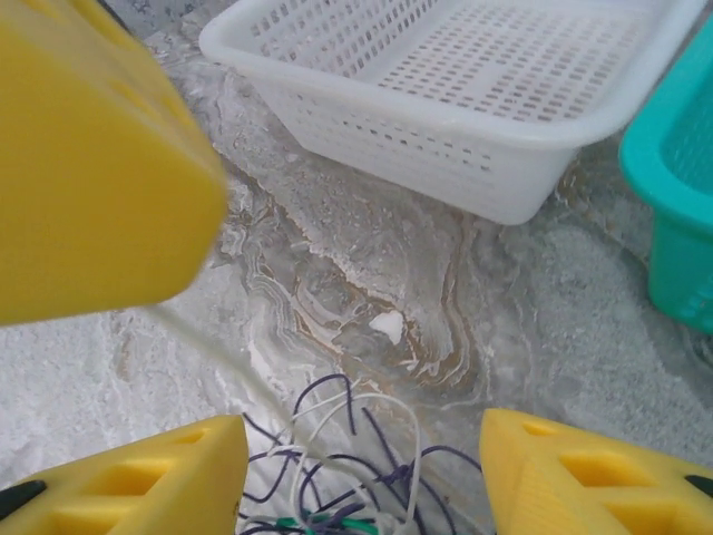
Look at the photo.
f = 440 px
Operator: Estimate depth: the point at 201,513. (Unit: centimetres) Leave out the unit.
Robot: 7.0
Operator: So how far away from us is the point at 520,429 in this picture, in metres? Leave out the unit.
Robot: 0.079
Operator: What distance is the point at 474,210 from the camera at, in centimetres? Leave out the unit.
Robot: 27.2
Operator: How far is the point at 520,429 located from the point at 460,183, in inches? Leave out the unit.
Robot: 7.4
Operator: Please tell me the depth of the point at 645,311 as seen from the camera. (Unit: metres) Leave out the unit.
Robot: 0.228
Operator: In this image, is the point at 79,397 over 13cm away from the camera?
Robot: Yes.
